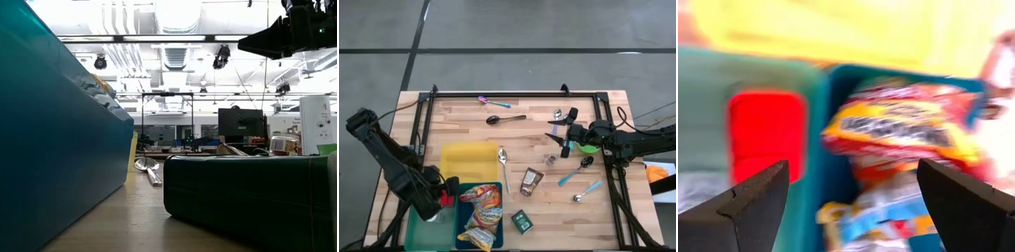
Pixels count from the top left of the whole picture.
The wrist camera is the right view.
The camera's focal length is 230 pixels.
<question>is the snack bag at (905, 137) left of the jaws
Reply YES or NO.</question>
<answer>NO</answer>
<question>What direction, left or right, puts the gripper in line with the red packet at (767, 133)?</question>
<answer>Left</answer>
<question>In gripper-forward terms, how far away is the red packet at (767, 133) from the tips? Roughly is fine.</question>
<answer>4 centimetres</answer>
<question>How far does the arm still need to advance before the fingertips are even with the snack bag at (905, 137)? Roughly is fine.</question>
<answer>7 centimetres</answer>
